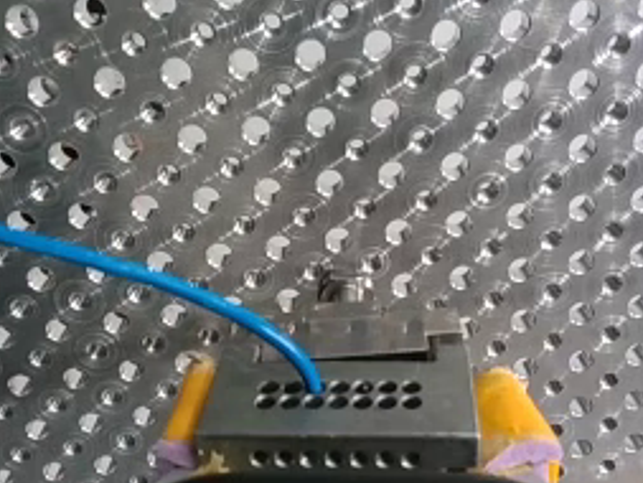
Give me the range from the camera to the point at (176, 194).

about 9.8 in

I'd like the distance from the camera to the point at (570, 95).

about 9.4 in

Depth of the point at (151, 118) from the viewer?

about 9.5 in

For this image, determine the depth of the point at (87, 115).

about 9.5 in

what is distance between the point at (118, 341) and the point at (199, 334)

about 1.1 in

